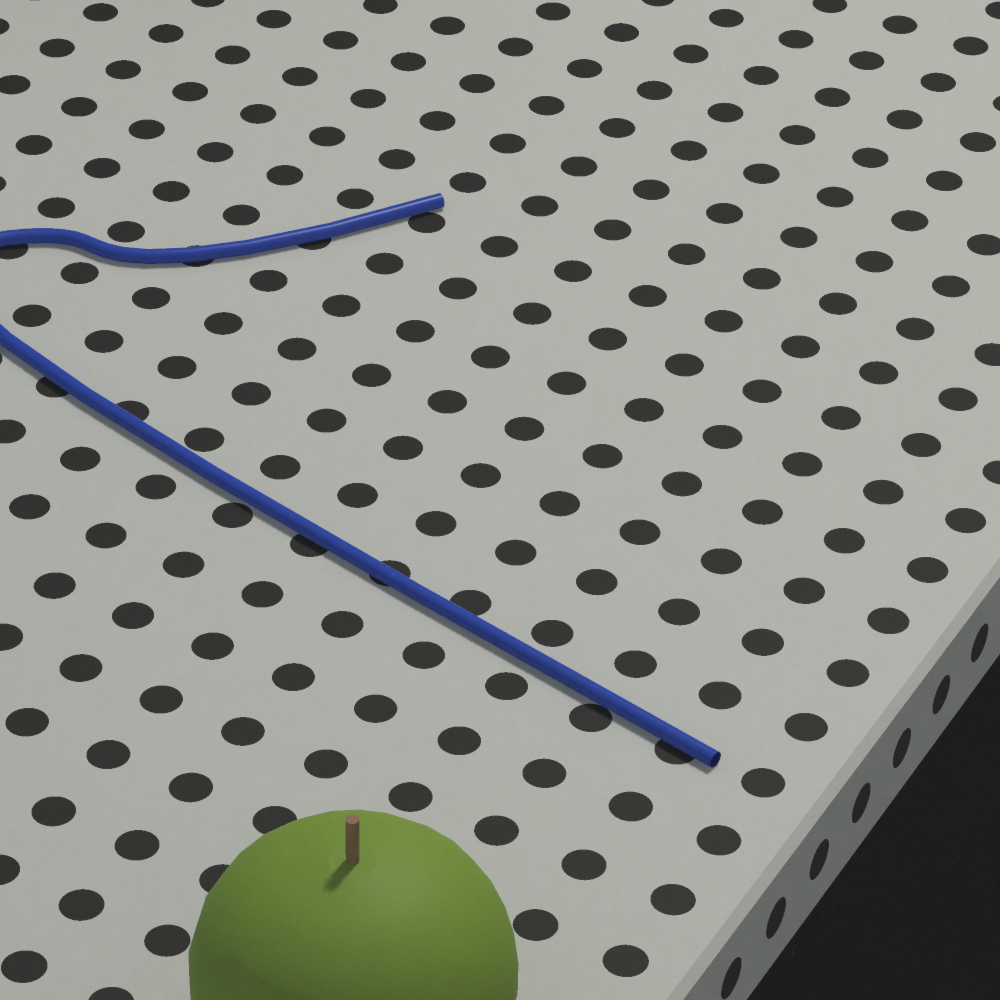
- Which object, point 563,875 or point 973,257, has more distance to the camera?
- Point 973,257
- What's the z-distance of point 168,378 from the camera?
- 99.1 centimeters
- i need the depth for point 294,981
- 77.1 centimeters
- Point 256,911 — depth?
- 77.8 centimeters
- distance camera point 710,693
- 90.7 centimeters
